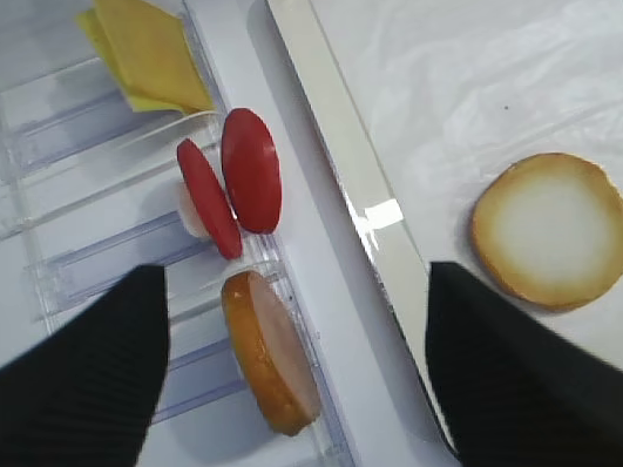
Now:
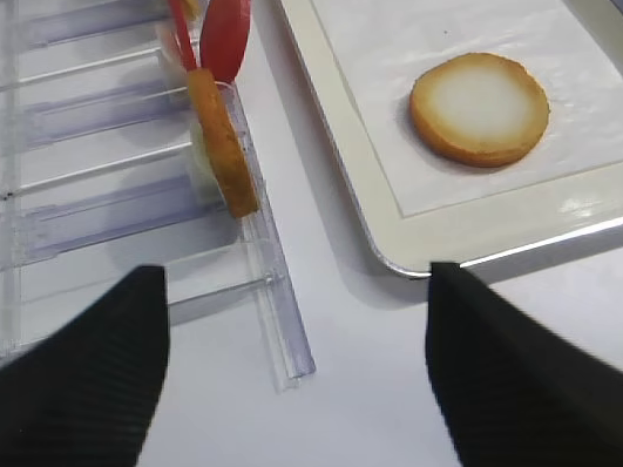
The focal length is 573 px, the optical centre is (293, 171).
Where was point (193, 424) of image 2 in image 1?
out of view
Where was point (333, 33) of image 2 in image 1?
[371, 119]
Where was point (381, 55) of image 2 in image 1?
[431, 149]
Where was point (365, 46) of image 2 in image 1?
[410, 136]
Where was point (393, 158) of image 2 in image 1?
hidden
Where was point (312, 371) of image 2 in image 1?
out of view
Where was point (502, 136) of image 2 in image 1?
[580, 278]
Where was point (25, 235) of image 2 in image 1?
hidden
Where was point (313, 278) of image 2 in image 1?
[382, 451]
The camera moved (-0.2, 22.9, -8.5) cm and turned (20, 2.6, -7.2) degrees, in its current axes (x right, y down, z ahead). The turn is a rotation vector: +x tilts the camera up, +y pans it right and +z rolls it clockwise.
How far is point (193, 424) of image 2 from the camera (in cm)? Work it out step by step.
In image 1: out of view, so can't triangulate
Depth ≈ 32.8 cm
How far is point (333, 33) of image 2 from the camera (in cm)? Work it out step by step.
In image 1: (371, 119)
Lens distortion: small
Corrected for the turn = (371, 119) rotated by (-20, -2.6, 7.2) degrees = (340, 331)
Disparity in y = 331 - 33 = 298 px
Pixels from centre = 331 - 171 = 160 px
Depth = (focal length * move down - pixels from centre * move ahead) / disparity = (573 * 22.9 - 160 * (-8.5)) / 298 = (13121.7 - (-1360)) / 298 = 14481.7 / 298 = 48.6 cm
